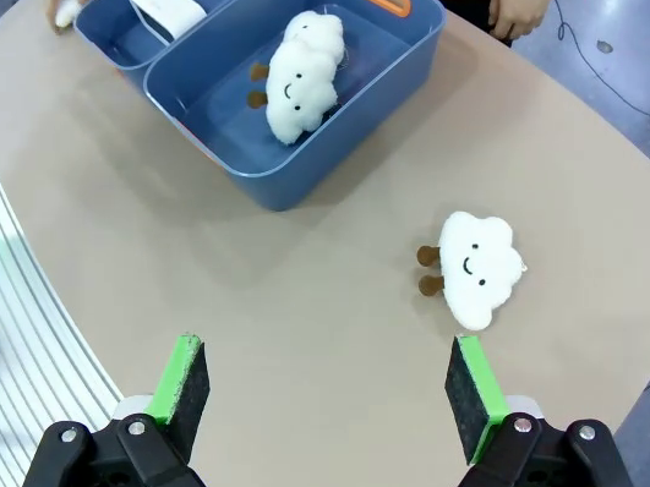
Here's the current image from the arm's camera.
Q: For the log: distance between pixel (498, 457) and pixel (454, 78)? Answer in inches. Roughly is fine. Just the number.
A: 19
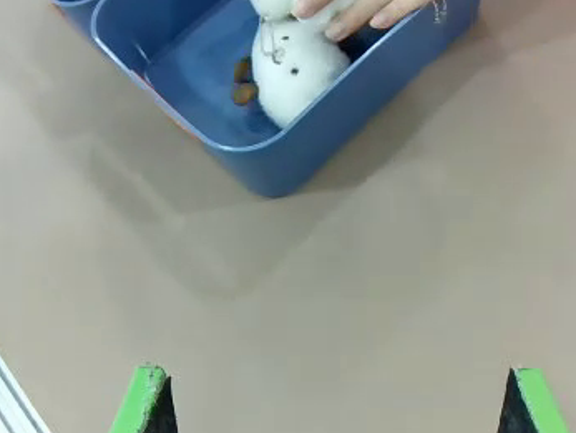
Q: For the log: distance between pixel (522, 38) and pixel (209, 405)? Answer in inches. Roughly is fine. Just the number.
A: 15
